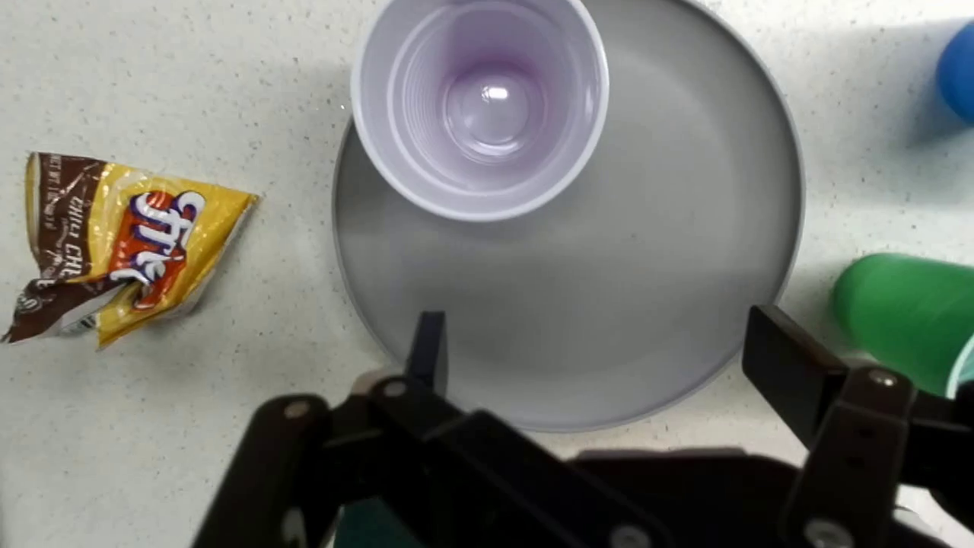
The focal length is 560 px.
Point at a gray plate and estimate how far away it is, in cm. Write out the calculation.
Location: (596, 291)
Edges: (377, 337), (788, 118)
Apparent span = sqrt((788 - 377)^2 + (337 - 118)^2) = 466 px
Physical span: about 26.8 cm
Depth = focal length * physical span / apparent span = 560 * 26.8 / 466 = 32.2 cm
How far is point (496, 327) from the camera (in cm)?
34.4
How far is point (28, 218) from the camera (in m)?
0.317
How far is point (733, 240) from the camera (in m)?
0.325
